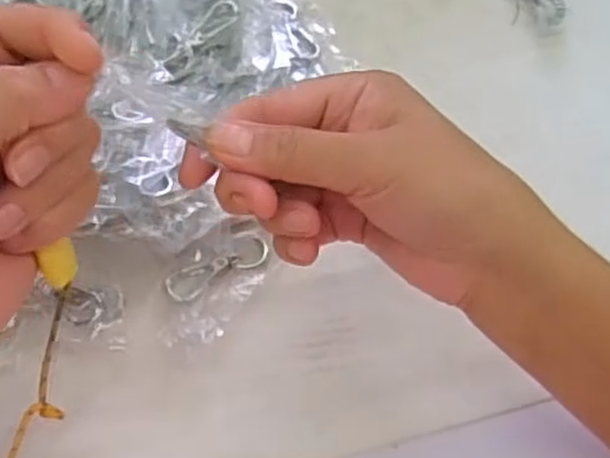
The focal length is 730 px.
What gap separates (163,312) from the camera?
1.197 feet

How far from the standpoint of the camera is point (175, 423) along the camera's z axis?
346 millimetres

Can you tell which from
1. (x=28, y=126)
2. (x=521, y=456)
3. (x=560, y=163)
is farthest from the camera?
(x=560, y=163)

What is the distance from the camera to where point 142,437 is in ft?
1.122

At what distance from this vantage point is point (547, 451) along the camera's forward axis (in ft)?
1.108

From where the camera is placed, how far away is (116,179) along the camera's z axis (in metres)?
0.363

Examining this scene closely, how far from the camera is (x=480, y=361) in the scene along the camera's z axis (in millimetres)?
358

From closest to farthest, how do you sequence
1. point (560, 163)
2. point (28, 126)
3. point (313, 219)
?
1. point (28, 126)
2. point (313, 219)
3. point (560, 163)

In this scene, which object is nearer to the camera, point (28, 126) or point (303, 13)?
point (28, 126)

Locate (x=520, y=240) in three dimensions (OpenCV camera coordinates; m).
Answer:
(0.081, 0.004, 0.273)

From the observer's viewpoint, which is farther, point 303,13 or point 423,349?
point 303,13

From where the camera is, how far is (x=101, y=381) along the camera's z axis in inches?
13.70

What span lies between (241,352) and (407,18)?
0.810 ft

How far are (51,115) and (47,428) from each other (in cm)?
15.0

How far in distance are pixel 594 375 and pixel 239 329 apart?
6.49 inches

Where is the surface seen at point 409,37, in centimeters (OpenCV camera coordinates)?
(6.7, -12.3, 46.4)

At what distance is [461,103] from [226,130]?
0.628ft

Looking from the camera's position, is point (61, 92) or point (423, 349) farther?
point (423, 349)

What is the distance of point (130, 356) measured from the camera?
0.353 meters

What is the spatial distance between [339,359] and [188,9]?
21.8 cm

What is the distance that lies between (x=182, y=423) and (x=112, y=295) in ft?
0.231

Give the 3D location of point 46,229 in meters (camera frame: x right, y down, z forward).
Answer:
(-0.103, 0.000, 0.294)

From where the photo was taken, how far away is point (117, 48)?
0.393 metres
